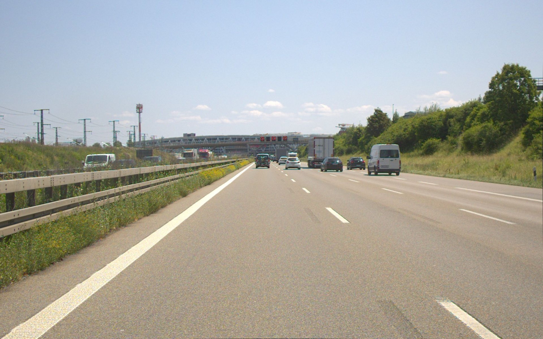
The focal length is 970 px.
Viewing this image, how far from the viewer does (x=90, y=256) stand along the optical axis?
47.5 ft

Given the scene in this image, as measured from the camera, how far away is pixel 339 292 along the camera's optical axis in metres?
10.8

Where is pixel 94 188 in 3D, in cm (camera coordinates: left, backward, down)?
(378, -2086, 47)

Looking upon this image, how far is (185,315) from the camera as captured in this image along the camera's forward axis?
922 centimetres

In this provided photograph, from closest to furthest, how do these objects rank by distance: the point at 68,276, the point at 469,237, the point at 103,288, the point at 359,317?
the point at 359,317 → the point at 103,288 → the point at 68,276 → the point at 469,237

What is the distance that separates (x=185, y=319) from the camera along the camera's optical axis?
9.07m

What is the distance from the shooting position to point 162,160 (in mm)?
34403

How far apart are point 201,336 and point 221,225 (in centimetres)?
1283

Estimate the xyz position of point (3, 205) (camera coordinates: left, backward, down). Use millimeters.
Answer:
(3860, -14062, 564)

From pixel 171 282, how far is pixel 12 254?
2.14 metres

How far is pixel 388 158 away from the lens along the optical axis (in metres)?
77.5

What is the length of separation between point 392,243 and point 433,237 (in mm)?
1247

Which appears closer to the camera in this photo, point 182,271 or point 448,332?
point 448,332

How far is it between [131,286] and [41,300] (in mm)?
1346

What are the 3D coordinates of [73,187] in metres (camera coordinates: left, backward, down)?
(3.77, -18.63, 0.41)

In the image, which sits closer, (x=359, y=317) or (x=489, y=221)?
(x=359, y=317)

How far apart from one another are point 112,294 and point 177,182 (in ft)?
72.5

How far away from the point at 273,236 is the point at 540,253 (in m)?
4.99

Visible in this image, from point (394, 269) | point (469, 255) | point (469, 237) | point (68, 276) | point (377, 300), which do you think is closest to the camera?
point (377, 300)

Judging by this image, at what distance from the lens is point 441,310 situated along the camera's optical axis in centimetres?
963

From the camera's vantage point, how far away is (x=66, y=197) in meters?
17.9

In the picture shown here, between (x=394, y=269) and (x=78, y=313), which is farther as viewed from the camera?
(x=394, y=269)

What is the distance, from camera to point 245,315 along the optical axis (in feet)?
30.3
